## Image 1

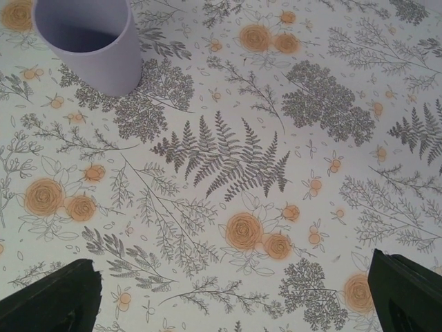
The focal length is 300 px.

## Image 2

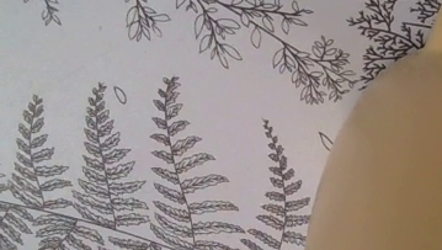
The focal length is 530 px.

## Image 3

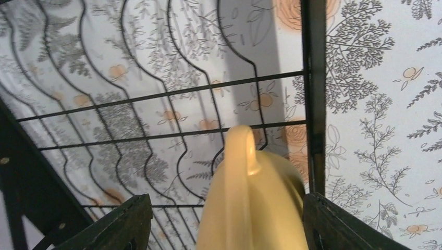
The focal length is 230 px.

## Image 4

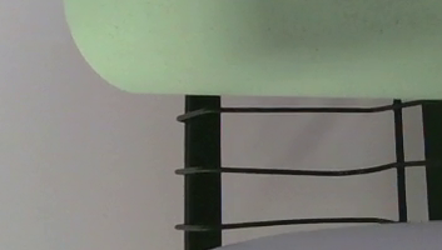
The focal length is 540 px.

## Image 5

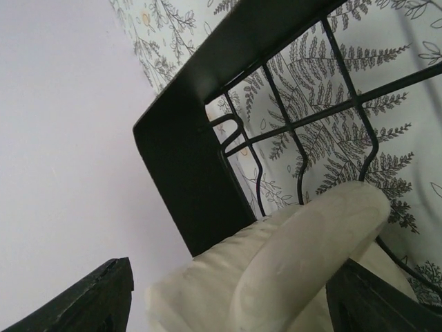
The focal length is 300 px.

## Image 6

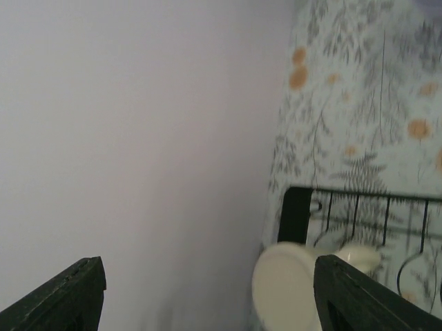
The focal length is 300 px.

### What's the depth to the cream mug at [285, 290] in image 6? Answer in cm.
Approximately 31.5 centimeters.

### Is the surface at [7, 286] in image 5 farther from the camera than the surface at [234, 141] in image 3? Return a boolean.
True

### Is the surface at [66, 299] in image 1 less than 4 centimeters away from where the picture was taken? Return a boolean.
False

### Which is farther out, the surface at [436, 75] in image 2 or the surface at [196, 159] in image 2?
The surface at [196, 159] in image 2.

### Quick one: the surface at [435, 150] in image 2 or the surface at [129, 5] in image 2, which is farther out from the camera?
The surface at [129, 5] in image 2.

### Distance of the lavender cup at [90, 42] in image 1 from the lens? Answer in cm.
Approximately 32.0 centimeters.

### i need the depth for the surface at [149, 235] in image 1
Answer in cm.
Approximately 31.8 centimeters.

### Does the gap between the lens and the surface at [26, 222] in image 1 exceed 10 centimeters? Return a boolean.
True

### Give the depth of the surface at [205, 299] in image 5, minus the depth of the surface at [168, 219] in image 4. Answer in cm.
-23.3 centimeters.

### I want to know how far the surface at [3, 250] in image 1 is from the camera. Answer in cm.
Approximately 30.7 centimeters.

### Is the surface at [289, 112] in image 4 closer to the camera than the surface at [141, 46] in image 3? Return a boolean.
False

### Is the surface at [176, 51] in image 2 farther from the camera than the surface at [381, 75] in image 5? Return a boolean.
True

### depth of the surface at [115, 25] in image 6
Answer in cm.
Approximately 35.6 centimeters.

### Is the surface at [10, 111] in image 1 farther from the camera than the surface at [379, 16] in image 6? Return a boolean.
False

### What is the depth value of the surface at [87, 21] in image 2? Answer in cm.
Approximately 14.8 centimeters.

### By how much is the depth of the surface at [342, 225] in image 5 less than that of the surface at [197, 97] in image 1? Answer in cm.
27.3 centimeters.

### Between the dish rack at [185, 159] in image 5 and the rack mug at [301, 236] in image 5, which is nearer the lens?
The rack mug.

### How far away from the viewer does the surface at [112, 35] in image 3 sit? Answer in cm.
Approximately 18.6 centimeters.

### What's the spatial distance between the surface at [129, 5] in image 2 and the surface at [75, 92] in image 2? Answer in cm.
Approximately 2.9 centimeters.

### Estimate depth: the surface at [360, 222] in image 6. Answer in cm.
Approximately 37.8 centimeters.

